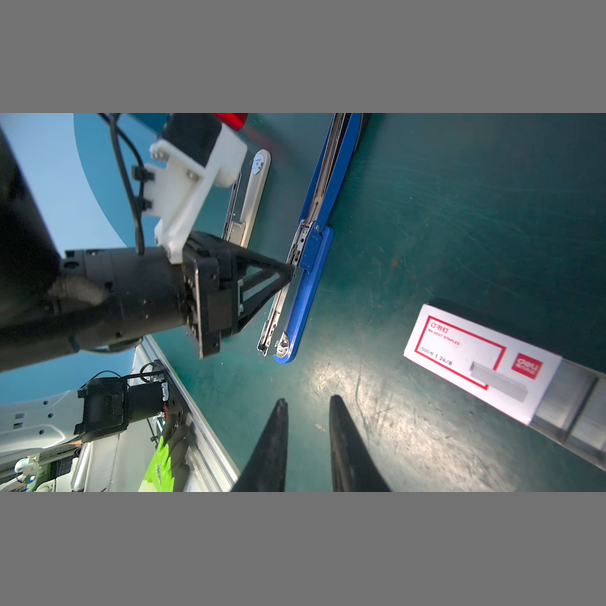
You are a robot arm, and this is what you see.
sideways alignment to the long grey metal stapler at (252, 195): Left by 7.3 cm.
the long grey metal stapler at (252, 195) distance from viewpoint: 31.3 cm.
